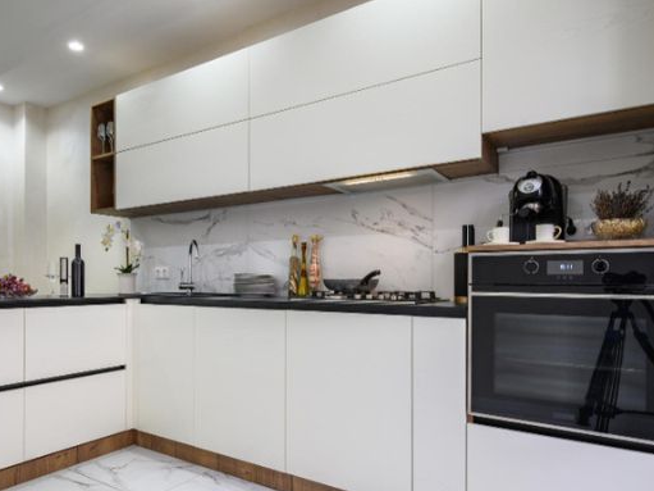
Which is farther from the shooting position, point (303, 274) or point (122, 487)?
point (303, 274)

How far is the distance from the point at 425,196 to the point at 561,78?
837 mm

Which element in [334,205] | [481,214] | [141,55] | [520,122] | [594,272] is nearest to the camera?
[594,272]

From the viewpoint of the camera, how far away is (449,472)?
1916 millimetres

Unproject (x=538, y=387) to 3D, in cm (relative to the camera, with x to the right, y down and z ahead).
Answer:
(73, 50, 179)

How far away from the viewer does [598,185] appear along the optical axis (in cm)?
226

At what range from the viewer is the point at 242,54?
2.79m

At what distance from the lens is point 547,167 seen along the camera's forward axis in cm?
235

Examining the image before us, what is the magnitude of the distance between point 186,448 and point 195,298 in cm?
85

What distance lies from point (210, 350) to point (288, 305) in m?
0.59

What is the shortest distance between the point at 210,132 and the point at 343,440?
1.87m

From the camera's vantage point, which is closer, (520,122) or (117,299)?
(520,122)

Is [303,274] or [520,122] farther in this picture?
[303,274]

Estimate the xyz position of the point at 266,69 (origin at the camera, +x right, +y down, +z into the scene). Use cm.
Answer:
(-34, -97, 269)

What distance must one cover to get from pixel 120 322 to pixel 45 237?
2174 millimetres

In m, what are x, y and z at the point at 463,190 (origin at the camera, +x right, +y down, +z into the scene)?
(0.66, -0.27, 2.51)

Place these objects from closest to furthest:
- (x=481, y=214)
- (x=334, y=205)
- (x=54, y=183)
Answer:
(x=481, y=214), (x=334, y=205), (x=54, y=183)

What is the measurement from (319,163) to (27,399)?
1914mm

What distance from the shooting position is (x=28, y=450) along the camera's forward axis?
2.30 metres

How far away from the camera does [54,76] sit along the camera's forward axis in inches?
148

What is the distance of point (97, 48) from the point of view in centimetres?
341

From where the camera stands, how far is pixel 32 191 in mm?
4279

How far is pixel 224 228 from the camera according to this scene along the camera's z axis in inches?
131
